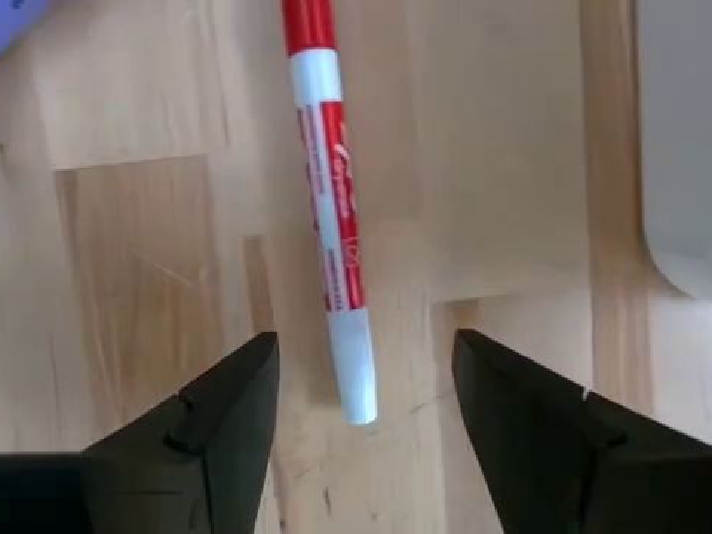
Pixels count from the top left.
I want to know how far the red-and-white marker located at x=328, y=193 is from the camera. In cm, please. 11
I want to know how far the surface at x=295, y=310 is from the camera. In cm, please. 12
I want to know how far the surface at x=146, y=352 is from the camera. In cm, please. 12
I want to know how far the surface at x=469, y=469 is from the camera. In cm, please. 14
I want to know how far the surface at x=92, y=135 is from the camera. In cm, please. 11
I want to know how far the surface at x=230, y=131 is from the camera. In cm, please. 12
